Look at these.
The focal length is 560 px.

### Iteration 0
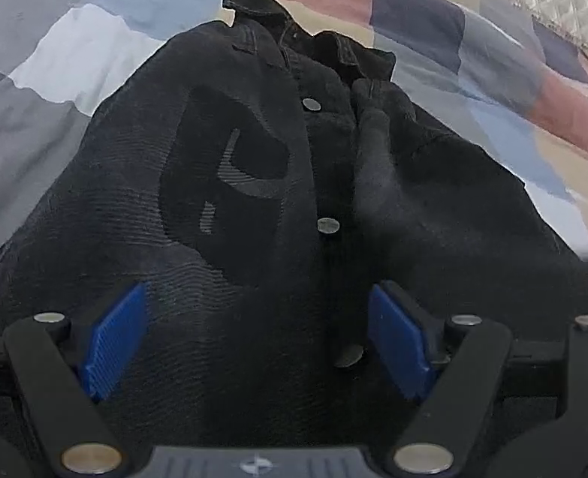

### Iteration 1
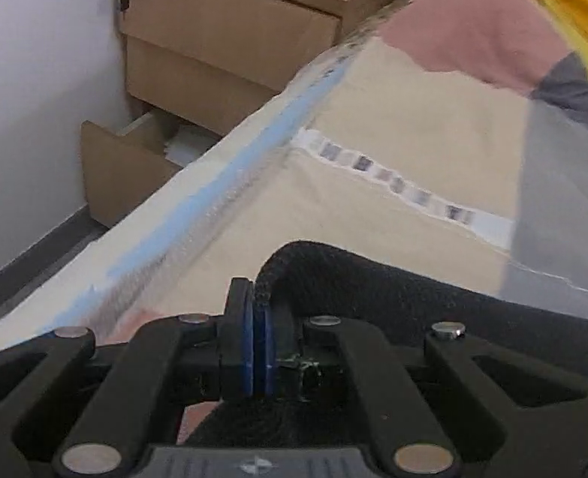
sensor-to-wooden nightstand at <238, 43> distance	0.838m
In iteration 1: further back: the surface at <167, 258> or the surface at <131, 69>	The surface at <131, 69>
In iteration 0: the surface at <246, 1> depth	0.583m
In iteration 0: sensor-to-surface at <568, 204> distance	0.742m
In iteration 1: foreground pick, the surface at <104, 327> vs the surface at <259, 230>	The surface at <104, 327>
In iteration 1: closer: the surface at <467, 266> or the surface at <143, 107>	The surface at <467, 266>
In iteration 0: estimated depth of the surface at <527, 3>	1.145m
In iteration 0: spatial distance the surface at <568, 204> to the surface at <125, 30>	0.640m
